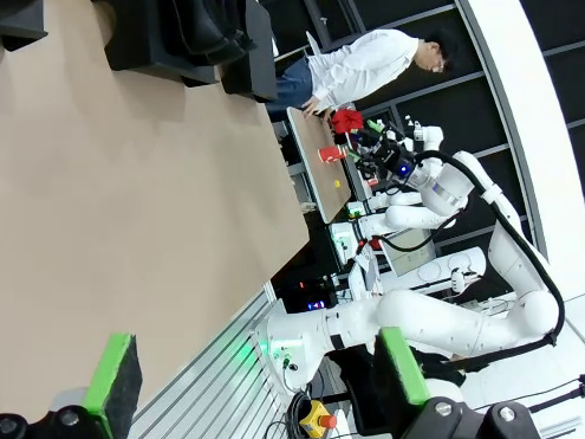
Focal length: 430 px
### What's the range from the camera to the spot at pixel 245,131?
[A] 0.96 metres
[B] 0.53 metres
[C] 3.21 metres
[D] 1.76 metres
[A]

### What distance is the spot at pixel 0,130 from the camera at?
[A] 0.20 metres
[B] 0.32 metres
[B]

### Given 5.4 metres, is the spot at pixel 489,45 nearer the camera than that?
[A] No
[B] Yes
[B]

### At what distance from the camera does the spot at pixel 454,270 appear?
[A] 2.96 metres
[B] 5.76 metres
[C] 11.19 metres
[A]

### Which lies at a shorter distance from the camera: the spot at pixel 296,165 or the spot at pixel 547,18?
[A] the spot at pixel 296,165
[B] the spot at pixel 547,18
[A]

### So how far away from us is the spot at pixel 26,108 in this picture?
[A] 0.18 metres
[B] 0.09 metres
[C] 0.35 metres
[C]

